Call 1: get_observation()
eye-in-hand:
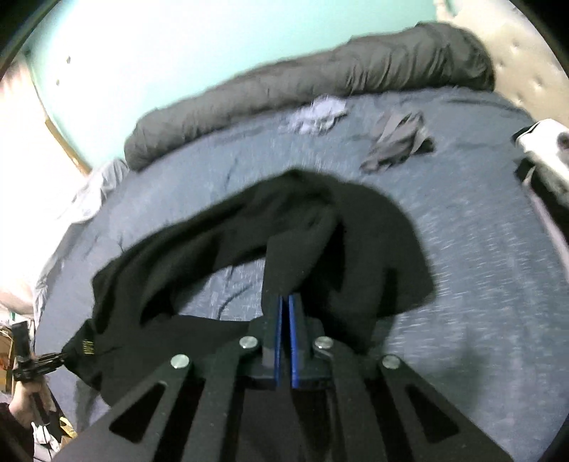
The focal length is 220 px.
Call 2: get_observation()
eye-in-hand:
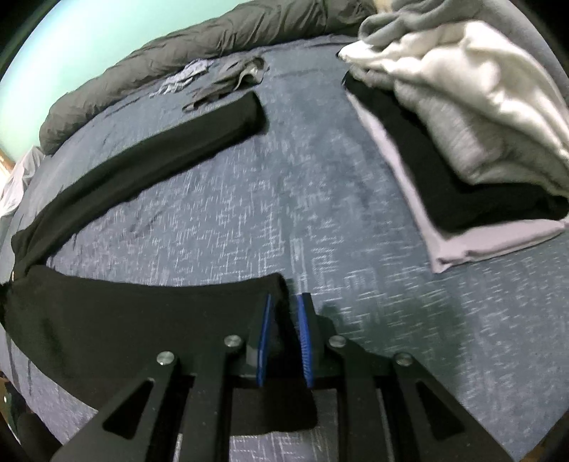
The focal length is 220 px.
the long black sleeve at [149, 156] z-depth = 11.1 in
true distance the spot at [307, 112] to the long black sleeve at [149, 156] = 10.1 in
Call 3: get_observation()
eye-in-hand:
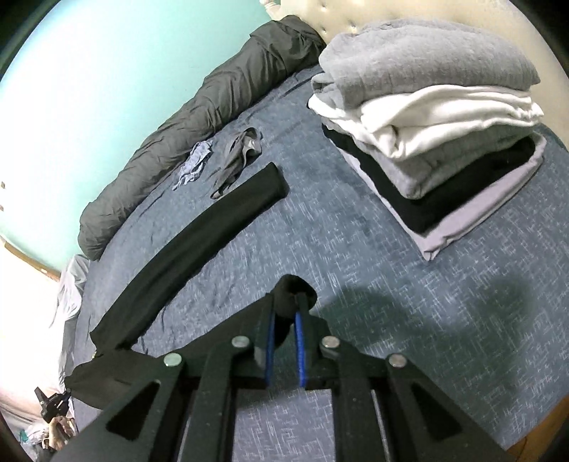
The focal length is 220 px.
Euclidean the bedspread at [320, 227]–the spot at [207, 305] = 10.0 in
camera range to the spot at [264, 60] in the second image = 16.6 in
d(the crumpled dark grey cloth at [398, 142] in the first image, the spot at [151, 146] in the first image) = 40.3 in
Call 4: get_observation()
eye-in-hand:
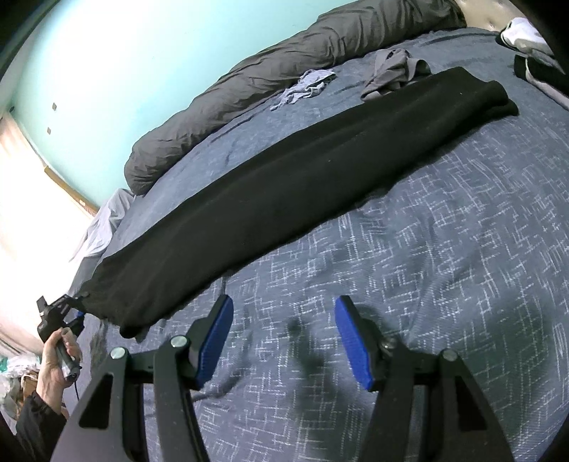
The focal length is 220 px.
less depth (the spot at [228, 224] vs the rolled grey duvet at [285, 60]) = The spot at [228, 224]
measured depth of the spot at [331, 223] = 7.0 in
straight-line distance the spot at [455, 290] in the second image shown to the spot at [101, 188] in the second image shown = 20.1 in
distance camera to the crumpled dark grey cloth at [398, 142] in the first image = 13.3 in
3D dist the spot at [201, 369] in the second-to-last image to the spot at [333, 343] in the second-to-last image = 2.0 in
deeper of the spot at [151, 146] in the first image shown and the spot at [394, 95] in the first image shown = The spot at [151, 146] in the first image shown
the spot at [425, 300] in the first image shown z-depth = 8.0 in
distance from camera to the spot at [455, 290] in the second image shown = 5.3 in
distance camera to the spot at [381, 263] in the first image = 7.7 in
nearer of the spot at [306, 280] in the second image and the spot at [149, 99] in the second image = The spot at [306, 280] in the second image
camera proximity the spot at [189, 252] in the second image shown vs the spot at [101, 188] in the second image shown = The spot at [189, 252] in the second image shown
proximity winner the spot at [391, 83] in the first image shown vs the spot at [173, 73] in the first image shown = The spot at [391, 83] in the first image shown
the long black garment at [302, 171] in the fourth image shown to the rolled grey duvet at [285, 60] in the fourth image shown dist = 26.2 in
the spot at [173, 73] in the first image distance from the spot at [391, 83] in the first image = 42.6 in
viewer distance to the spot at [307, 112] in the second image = 11.4 in
